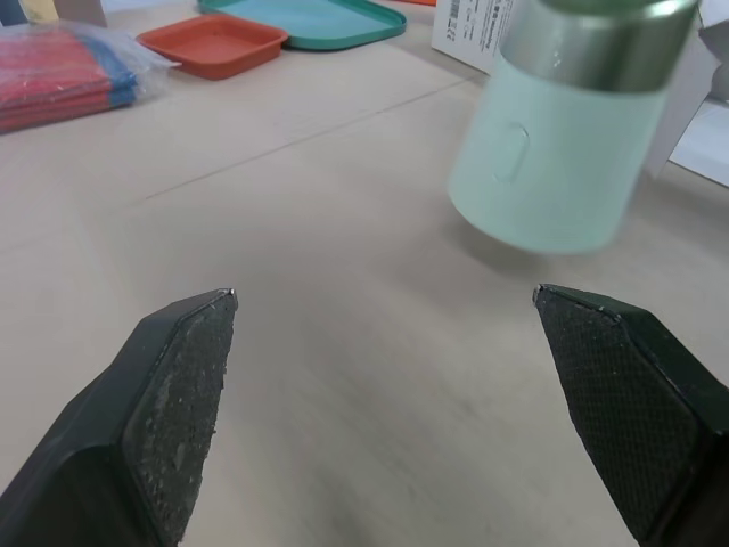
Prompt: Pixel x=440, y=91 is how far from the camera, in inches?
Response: 16.7in.

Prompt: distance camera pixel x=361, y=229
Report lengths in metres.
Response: 0.266m.

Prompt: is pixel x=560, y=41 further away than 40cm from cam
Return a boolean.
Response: False

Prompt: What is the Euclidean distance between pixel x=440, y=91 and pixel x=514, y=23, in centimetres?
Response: 25.6cm.

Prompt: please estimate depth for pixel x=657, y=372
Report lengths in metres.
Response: 0.065m.

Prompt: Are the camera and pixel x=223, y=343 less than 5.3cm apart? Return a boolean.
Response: False

